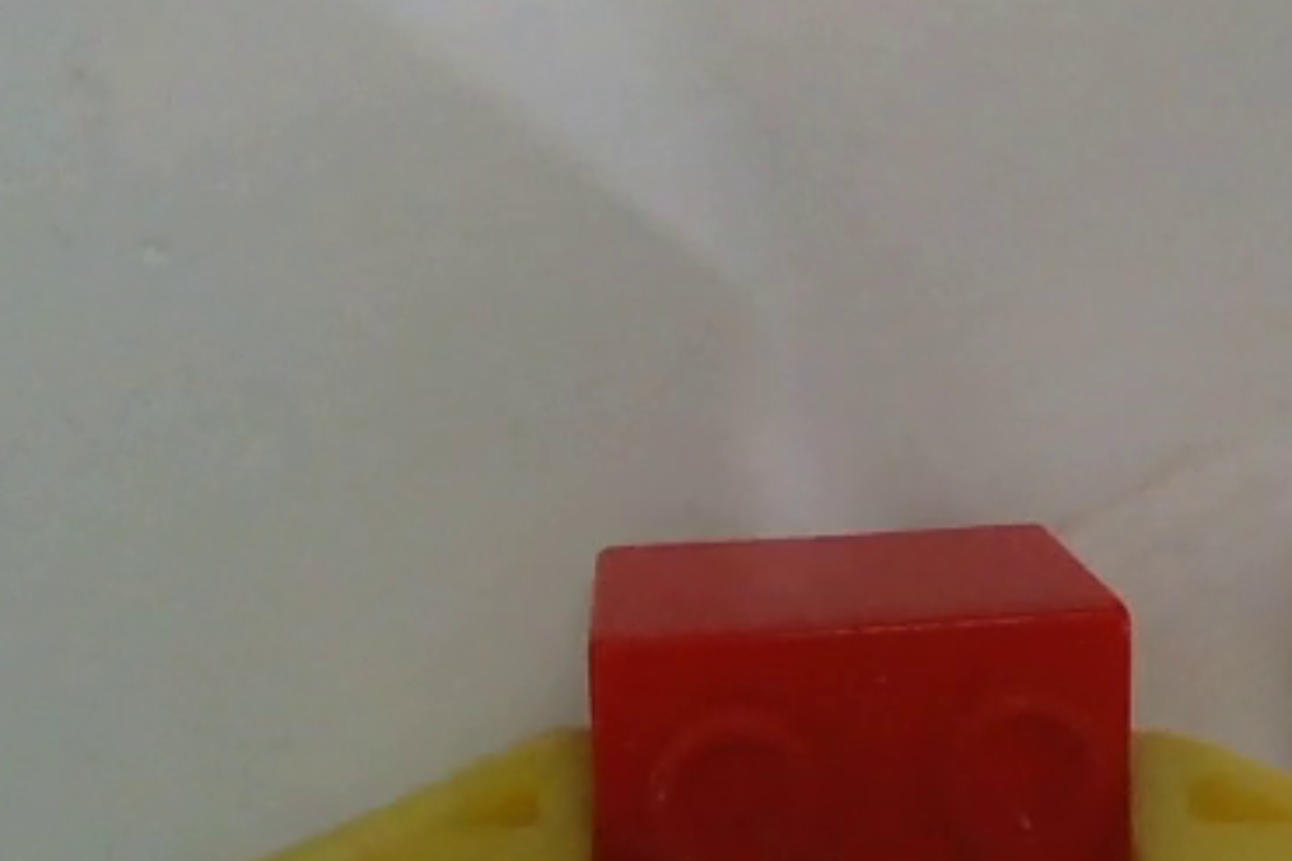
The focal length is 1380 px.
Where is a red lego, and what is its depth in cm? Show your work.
Position in the image: (863, 740)
Edges: (596, 842), (1128, 835)
Span in the image = sqrt((1128 - 596)^2 + (842 - 835)^2) = 532 px
Physical span: about 3.0 cm
Distance from the camera = focal length * physical span / span in the image = 1380 * 3.0 / 532 = 7.8 cm
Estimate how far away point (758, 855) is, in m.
0.078
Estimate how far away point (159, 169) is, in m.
0.090
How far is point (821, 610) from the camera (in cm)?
8.1
